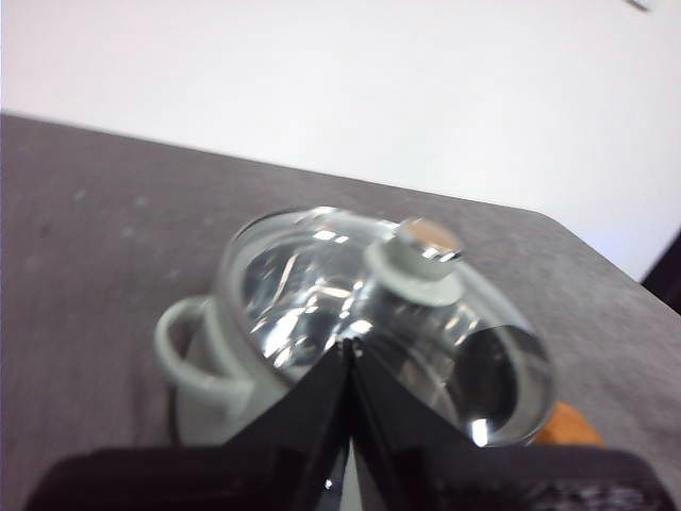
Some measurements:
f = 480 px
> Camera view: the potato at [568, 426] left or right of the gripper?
right
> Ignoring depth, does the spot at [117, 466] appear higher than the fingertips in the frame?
no
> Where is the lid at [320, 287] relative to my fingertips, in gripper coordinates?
left: 0.024 m, down: 0.098 m, forward: 0.261 m
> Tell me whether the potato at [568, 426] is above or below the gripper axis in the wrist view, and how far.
down: 0.237 m
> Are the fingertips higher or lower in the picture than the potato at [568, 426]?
higher
